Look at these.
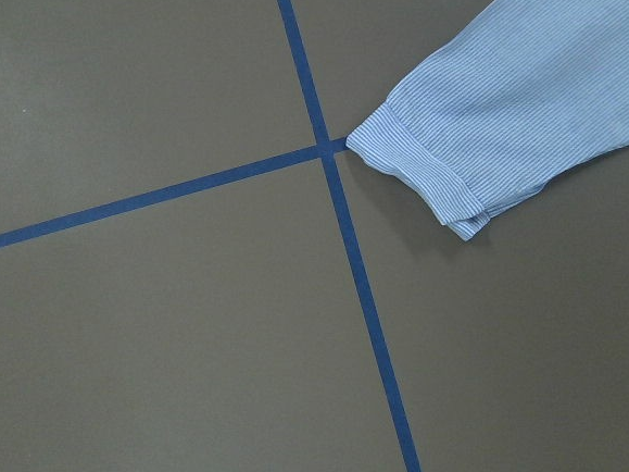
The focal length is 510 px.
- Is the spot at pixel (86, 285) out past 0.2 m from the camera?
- Yep
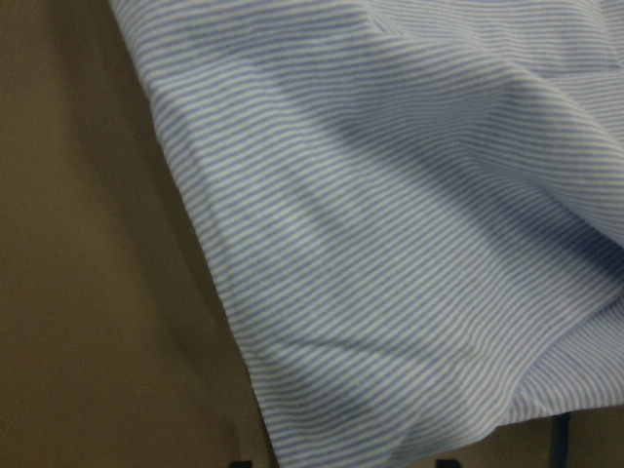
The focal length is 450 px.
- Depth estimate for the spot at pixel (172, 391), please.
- Estimated at 0.143 m.
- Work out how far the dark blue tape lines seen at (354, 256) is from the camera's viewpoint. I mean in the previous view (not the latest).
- The camera is 0.378 m from the dark blue tape lines seen at (354, 256).
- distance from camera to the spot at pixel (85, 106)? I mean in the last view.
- Its depth is about 0.145 m.
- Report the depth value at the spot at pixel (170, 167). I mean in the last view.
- Looks like 0.148 m.
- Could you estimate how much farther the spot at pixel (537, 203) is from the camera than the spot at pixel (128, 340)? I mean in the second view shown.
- Something like 0.046 m.
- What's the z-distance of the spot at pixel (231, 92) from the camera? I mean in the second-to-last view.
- Estimated at 0.388 m.
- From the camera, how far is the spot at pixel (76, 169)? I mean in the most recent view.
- The camera is 0.142 m from the spot at pixel (76, 169).
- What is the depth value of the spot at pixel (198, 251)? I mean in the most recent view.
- Looks like 0.155 m.
